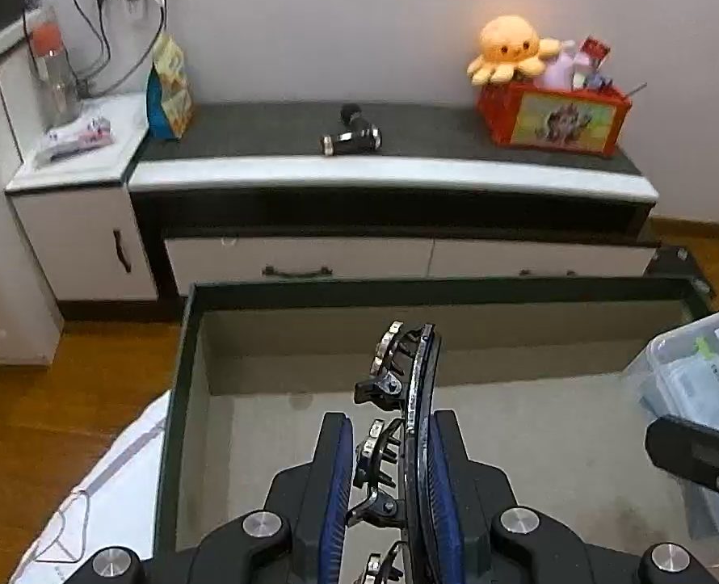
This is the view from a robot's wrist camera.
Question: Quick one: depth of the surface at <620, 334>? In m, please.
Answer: I'd estimate 0.269m.

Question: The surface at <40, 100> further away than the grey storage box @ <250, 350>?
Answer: yes

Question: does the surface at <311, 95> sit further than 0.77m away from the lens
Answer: yes

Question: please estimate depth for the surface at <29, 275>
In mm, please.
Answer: 999mm or so.

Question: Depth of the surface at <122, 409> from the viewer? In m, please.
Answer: That's 1.028m.

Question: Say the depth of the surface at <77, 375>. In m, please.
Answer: The surface at <77, 375> sits about 1.077m away.

